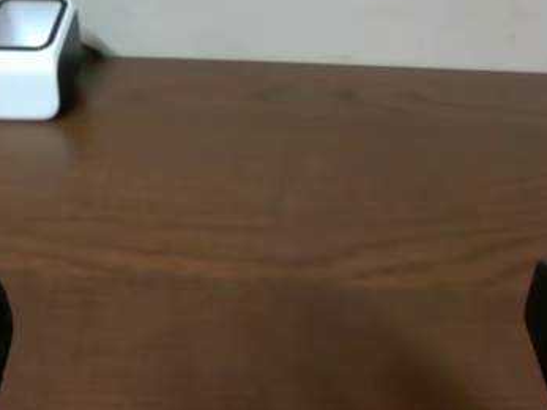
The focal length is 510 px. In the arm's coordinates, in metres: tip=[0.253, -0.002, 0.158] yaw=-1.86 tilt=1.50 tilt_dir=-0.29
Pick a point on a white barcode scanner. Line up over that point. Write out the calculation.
White barcode scanner: at (22, 54)
Where the gripper would land: below the image
Gap right in the image: about -0.209 m
Gap up in the image: about 0.355 m
Image right, in the arm's axes = (cos(yaw), sin(yaw)) = (cos(-1.86), sin(-1.86)) = (-0.285, -0.958)
Image up, in the arm's axes = (-sin(yaw), cos(yaw)) = (0.958, -0.285)
Move = gap right * image right + gap up * image up = -0.209 * (-0.285, -0.958) + 0.355 * (0.958, -0.285) = (0.400, 0.099) m
Target = tip + move = (0.253, -0.002) + (0.400, 0.099) = (0.653, 0.097) m
Distance to move = sqrt(0.400^2 + 0.099^2) = 0.412 m
Already lined up (within 0.02 m)? 0.412 >= 0.02, so no
